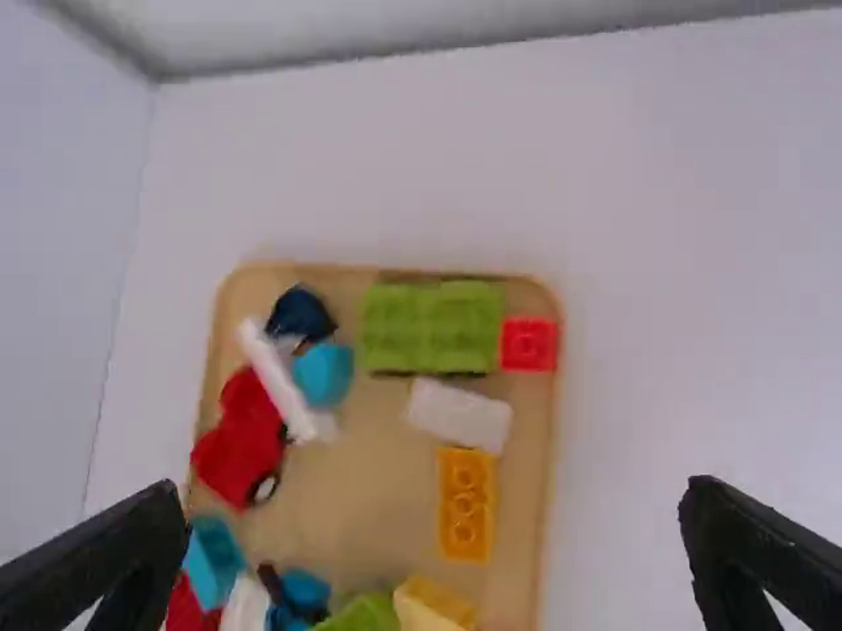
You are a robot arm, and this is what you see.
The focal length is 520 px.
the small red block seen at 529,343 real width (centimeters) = 3
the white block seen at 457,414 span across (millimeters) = 34
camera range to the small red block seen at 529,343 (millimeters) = 304
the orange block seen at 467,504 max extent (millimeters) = 66
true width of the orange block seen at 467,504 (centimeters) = 3
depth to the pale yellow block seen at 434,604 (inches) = 12
